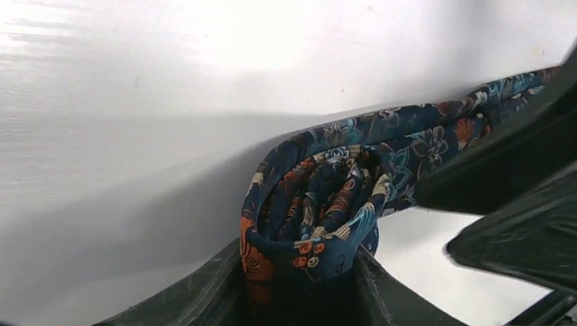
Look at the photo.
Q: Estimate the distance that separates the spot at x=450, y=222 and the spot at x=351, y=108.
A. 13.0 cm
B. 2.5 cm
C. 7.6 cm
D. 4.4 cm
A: A.
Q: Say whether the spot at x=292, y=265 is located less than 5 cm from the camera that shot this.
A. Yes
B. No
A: B.
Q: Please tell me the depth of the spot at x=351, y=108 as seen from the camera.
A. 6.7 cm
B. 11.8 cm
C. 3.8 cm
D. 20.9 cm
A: D.
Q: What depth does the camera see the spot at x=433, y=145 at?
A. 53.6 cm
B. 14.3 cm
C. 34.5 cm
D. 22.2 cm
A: D.
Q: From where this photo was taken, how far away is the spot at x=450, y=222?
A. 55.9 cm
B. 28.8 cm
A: B.
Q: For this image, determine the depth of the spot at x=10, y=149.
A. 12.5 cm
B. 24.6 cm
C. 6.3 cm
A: A.
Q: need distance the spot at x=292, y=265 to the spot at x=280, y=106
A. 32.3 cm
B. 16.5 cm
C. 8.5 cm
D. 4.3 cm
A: C.
